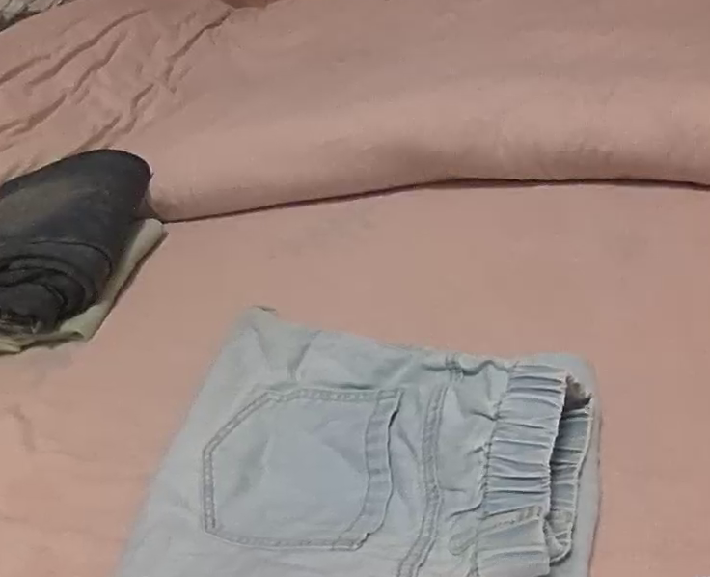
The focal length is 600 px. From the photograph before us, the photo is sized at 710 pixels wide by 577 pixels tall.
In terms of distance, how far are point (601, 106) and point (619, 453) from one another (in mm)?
336

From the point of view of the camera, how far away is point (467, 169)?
1.792 feet

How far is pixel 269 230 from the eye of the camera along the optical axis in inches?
23.22

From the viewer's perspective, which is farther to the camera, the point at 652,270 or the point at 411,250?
the point at 411,250

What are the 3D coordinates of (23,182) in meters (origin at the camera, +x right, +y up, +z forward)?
(-0.390, 0.141, 0.622)

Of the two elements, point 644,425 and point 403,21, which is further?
point 403,21

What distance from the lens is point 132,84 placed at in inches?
38.35

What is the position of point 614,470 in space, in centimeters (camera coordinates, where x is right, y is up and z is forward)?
(13.1, -8.9, 27.0)

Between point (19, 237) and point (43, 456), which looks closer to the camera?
point (43, 456)

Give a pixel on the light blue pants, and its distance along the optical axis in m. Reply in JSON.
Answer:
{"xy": [372, 504], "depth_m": 0.280}

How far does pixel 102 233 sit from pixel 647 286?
49.9cm

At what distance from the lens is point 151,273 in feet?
1.947

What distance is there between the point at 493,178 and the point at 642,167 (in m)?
0.141

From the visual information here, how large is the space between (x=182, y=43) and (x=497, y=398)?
3.432ft

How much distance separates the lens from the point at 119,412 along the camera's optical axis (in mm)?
421

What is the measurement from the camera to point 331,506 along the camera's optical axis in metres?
0.285

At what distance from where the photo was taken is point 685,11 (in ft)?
2.298

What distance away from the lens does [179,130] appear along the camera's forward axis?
722 mm
